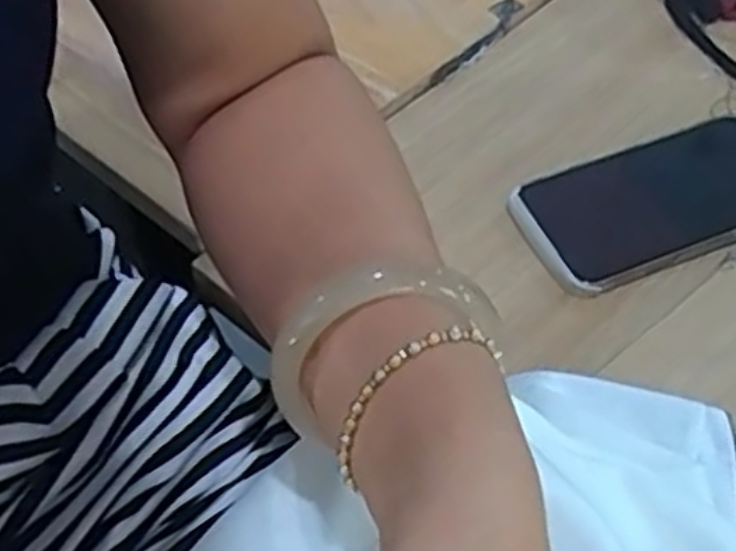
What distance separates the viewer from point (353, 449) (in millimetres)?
250

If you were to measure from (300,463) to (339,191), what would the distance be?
0.341 ft

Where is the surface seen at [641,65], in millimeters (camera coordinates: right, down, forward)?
(177, -136, 601)

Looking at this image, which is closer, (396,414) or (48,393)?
(396,414)

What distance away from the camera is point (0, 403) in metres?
0.36

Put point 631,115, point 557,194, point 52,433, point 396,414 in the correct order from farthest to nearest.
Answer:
point 631,115 → point 557,194 → point 52,433 → point 396,414

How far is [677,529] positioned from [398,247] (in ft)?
0.48

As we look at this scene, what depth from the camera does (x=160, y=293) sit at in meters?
0.42

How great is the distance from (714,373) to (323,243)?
21.0cm

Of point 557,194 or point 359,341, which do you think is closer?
point 359,341

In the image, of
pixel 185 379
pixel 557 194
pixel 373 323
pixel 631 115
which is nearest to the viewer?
pixel 373 323

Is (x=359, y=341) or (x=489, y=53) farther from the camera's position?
(x=489, y=53)

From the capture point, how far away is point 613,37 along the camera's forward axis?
61.9 cm

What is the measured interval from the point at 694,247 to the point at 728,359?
10.6 cm

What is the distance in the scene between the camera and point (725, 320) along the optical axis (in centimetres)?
41.9

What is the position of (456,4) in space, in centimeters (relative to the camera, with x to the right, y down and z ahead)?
(5.9, -17.9, 61.8)

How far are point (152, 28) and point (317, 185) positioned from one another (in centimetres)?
7.9

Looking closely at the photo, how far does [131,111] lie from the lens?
0.52 meters

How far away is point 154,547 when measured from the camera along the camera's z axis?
391 mm

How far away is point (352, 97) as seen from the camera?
345 mm

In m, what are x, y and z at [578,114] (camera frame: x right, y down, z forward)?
(0.130, -0.099, 0.570)

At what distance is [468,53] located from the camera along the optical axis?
601mm
